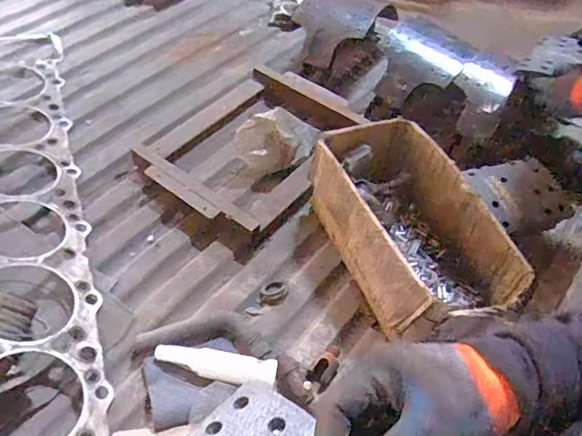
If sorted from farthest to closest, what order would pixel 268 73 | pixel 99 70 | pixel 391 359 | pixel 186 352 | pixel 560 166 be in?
pixel 99 70 > pixel 268 73 > pixel 560 166 > pixel 186 352 > pixel 391 359

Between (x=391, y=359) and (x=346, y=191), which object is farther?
(x=346, y=191)

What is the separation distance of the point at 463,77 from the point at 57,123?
0.93m

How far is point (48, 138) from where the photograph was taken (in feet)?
3.77

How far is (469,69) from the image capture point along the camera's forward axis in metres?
1.20

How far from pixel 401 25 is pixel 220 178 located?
0.58 meters

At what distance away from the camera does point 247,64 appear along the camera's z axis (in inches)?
56.85

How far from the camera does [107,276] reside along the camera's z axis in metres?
0.95

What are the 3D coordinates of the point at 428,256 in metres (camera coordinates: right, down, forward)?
(0.261, 0.073, 0.982)

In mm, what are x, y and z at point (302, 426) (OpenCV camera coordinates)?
(9, 162, 404)

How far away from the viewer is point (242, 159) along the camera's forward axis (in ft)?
3.60

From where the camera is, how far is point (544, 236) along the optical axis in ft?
3.33

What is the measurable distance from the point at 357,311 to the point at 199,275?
0.994ft

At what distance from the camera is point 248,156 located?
43.04 inches

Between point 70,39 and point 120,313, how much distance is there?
90.7 cm

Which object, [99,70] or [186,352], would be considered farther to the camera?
[99,70]

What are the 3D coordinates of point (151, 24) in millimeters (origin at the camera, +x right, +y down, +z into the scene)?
(-414, -575, 1553)

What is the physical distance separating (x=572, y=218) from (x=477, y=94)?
13.68 inches

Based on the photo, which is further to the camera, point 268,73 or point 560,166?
point 268,73

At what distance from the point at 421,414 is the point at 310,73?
3.581ft

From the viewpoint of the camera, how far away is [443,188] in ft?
3.28

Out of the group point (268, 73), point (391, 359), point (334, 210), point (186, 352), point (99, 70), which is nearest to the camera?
point (391, 359)

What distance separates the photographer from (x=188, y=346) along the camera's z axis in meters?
0.84
